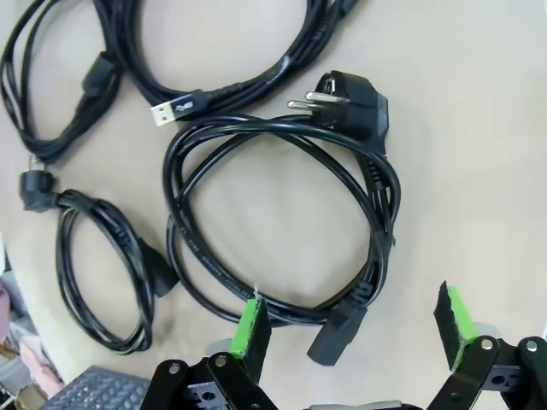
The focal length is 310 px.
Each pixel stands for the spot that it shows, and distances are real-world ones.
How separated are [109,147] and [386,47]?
218 millimetres

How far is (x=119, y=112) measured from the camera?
215 millimetres

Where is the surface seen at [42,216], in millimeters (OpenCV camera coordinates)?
(-245, 7, 262)

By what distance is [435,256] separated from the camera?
19.1 cm

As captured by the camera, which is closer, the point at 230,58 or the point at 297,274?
the point at 230,58

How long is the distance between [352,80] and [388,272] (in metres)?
0.128

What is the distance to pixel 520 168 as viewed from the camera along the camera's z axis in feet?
0.539

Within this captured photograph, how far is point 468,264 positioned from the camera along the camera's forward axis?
187mm

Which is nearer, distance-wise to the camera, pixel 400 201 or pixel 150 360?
pixel 400 201

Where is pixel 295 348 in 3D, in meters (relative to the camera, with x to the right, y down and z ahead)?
(0.017, 0.110, 0.231)

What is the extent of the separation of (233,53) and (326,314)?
0.190 m

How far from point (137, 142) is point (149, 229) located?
6.9 cm

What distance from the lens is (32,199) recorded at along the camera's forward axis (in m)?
0.217

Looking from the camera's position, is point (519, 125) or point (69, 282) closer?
point (519, 125)

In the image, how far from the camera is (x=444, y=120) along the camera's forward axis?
0.170 metres

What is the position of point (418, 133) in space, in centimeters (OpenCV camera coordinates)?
(9.1, -4.8, 17.6)

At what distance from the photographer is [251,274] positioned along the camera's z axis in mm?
222

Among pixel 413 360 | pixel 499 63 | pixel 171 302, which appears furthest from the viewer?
pixel 171 302

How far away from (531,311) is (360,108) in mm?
219

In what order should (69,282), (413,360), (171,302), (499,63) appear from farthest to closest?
(69,282) → (171,302) → (413,360) → (499,63)

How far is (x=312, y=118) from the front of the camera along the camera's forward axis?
16.5cm

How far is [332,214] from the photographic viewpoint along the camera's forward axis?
0.200m

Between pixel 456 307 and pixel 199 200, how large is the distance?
175 mm
